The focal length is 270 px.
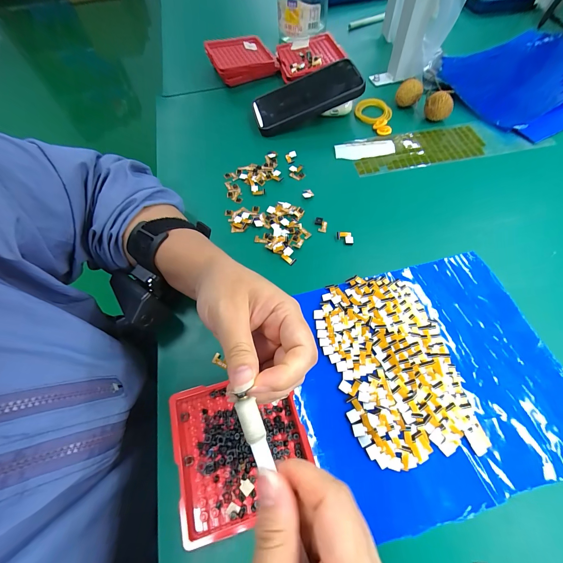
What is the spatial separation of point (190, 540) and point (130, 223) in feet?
0.806

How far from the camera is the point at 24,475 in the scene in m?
0.161

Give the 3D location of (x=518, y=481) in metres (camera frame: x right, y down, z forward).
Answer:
(0.173, 0.145, 0.195)

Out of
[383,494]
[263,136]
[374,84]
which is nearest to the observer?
[383,494]

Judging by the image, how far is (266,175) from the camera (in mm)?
357

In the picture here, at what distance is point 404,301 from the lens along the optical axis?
10.39 inches

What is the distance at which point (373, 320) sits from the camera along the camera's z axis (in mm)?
257

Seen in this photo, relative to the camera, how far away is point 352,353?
0.241m

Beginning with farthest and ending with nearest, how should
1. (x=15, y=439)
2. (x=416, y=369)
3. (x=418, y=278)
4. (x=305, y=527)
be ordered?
(x=418, y=278) → (x=416, y=369) → (x=15, y=439) → (x=305, y=527)

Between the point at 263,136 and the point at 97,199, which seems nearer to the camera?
the point at 97,199

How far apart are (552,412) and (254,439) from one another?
0.246 metres

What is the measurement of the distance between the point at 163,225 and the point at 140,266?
4.5 centimetres

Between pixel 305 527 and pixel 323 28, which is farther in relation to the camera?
pixel 323 28

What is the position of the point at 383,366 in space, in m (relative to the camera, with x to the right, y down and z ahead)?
(0.090, 0.075, 0.237)

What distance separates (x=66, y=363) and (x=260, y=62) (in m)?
0.513

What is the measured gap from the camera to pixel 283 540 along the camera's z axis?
0.367ft

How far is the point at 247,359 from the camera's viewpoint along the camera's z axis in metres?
0.151

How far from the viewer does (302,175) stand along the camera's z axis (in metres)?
0.358

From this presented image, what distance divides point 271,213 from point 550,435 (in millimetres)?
321

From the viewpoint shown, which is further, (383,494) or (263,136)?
(263,136)

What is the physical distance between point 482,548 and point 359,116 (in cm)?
49.4

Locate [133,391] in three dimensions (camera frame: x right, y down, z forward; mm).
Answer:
(-129, 96, 234)

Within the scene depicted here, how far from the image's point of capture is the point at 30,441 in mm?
171
